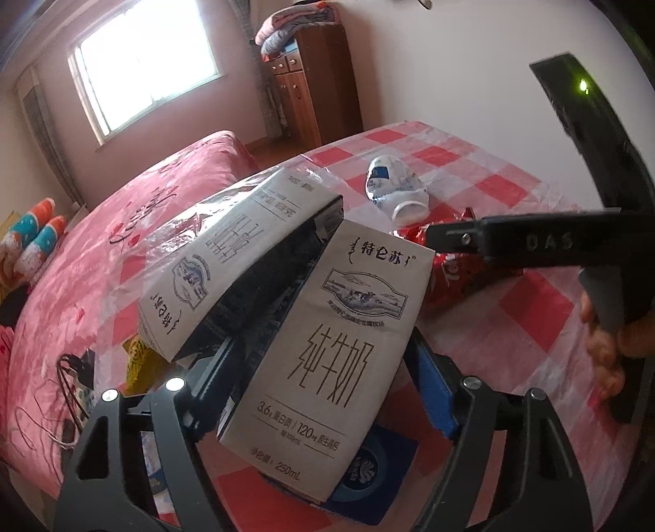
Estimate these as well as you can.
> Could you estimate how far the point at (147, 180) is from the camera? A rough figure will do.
102 centimetres
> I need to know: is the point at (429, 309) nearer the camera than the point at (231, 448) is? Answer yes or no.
no
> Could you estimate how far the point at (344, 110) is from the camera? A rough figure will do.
134 centimetres
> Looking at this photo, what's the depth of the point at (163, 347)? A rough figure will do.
11 centimetres
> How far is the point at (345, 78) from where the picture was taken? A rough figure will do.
119 centimetres
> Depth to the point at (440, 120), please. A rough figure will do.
82 centimetres
